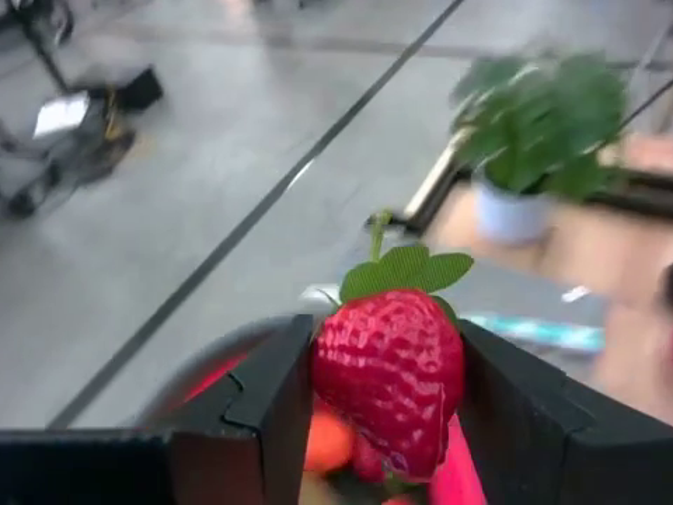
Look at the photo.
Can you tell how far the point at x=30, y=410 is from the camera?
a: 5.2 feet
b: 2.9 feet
a: 5.2 feet
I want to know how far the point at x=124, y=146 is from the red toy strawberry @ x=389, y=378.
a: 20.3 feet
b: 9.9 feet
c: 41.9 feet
b: 9.9 feet
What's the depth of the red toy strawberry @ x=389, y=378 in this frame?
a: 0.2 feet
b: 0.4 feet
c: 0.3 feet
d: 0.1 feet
c: 0.3 feet
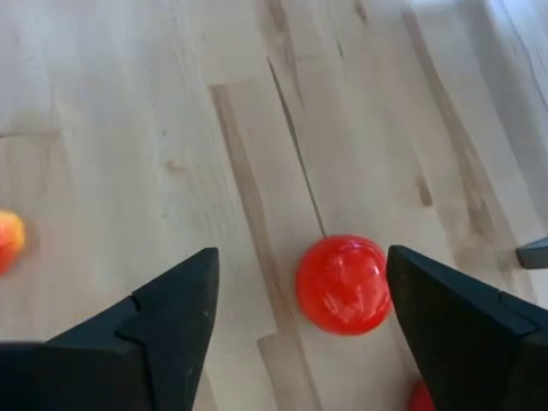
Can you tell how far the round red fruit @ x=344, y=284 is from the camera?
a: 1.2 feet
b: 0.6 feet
b: 0.6 feet
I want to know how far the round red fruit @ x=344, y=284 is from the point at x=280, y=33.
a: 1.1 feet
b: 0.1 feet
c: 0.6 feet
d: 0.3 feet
c: 0.6 feet
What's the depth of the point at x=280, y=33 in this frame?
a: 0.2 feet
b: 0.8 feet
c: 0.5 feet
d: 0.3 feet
b: 0.8 feet
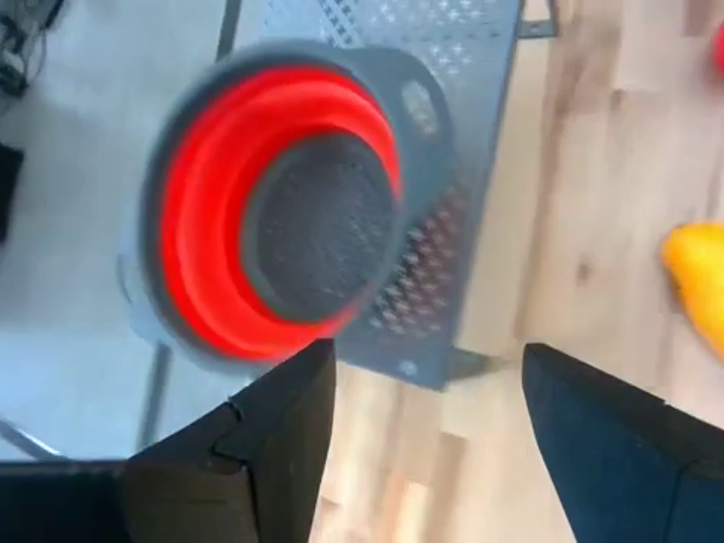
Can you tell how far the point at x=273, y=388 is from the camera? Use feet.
0.3 feet.
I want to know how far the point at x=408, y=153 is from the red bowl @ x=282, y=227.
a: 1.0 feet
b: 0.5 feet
b: 0.5 feet
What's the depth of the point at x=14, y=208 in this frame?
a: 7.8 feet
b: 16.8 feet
a: 7.8 feet
